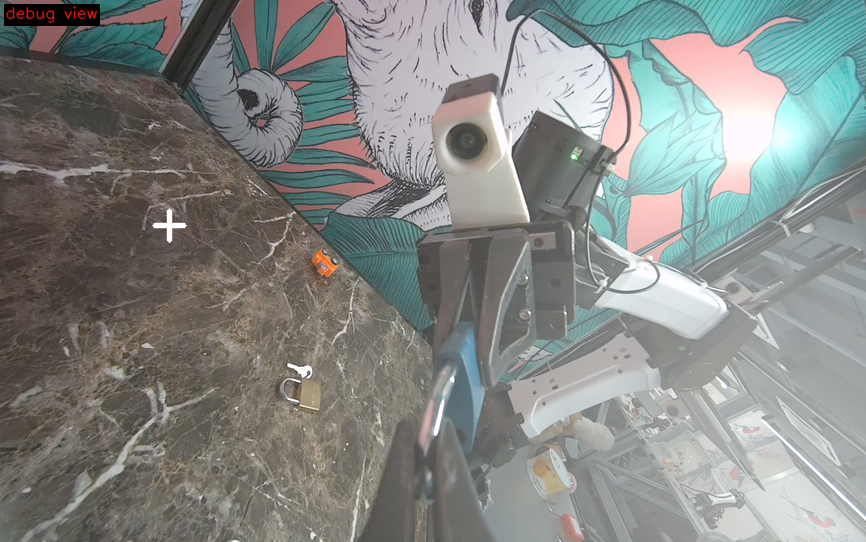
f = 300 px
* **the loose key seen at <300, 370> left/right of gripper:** left
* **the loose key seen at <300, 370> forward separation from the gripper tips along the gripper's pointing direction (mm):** 229
